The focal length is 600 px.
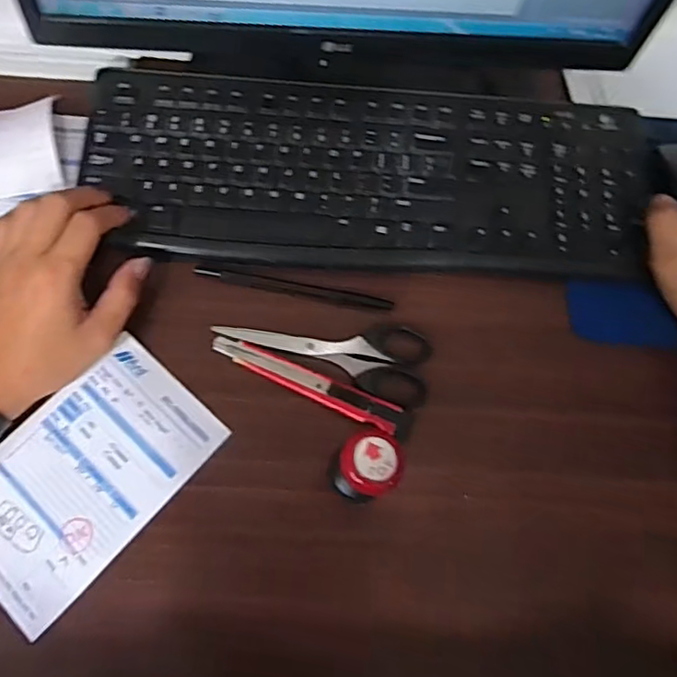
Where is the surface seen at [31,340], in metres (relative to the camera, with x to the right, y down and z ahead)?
(-0.188, 0.001, 0.350)

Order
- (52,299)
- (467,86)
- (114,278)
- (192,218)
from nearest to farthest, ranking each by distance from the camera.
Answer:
(52,299) → (114,278) → (192,218) → (467,86)

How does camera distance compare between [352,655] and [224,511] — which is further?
[352,655]

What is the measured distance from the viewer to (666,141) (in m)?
0.502

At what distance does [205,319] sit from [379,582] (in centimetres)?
22.4

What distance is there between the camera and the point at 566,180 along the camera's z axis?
0.467 meters

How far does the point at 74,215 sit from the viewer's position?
1.201ft

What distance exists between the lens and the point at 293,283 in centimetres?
43.6

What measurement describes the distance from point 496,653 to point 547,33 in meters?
0.431

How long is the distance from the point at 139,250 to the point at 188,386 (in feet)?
0.360

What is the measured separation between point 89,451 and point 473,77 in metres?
0.459

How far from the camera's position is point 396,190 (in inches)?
17.76

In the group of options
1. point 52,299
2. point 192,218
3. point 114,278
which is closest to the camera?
point 52,299

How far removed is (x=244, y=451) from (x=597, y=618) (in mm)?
253

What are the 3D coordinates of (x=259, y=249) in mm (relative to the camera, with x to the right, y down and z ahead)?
(-60, -68, 437)

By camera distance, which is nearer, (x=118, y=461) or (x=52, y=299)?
(x=52, y=299)

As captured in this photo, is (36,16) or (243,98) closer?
(36,16)

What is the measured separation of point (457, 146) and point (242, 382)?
24.6 cm

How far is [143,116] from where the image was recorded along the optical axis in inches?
17.42

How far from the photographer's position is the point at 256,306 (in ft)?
1.407

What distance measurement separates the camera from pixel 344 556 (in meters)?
0.433

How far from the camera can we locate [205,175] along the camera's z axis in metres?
0.437

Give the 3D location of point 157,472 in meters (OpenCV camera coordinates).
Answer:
(-0.119, 0.087, 0.391)
